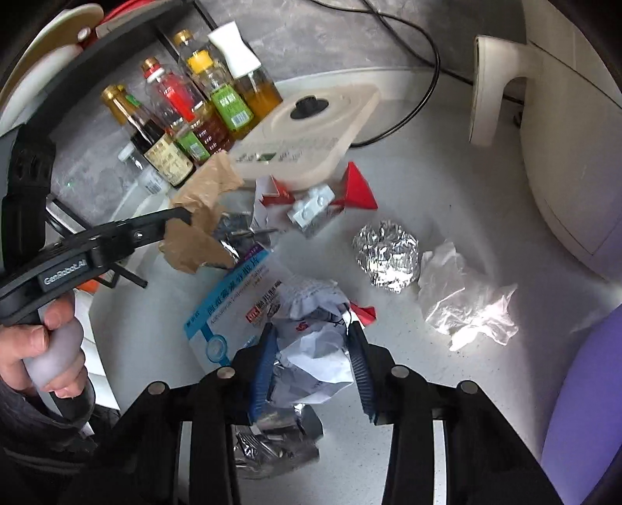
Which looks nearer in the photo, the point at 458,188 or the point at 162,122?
the point at 458,188

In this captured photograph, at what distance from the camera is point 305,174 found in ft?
0.681

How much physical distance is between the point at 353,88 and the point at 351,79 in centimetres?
2.7

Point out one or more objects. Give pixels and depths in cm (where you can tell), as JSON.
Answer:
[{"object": "crumpled white wrapper", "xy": [315, 342], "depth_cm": 10.8}, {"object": "blister pack", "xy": [313, 208], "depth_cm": 19.6}, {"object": "purple bin", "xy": [583, 389]}, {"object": "tabletop", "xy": [447, 187], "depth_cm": 17.9}]

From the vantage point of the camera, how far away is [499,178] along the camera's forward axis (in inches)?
6.34

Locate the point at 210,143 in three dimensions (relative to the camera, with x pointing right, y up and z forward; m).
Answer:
(-0.168, 0.206, 0.337)

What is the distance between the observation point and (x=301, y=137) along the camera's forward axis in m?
0.245

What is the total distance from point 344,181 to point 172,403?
19.6 cm

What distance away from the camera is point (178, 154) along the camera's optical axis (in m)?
0.339

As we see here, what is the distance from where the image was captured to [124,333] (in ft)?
0.838

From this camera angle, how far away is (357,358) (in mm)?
96

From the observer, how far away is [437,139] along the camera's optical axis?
21.0 cm

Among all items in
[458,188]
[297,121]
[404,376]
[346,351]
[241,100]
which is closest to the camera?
[404,376]

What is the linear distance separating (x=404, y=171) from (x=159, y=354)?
317 mm

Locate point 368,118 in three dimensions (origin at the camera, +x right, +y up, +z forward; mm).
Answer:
(76, 195, 266)

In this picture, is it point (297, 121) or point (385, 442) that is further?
point (297, 121)

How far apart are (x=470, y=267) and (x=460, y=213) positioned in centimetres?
4.9

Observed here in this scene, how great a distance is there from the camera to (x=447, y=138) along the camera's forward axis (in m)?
0.205
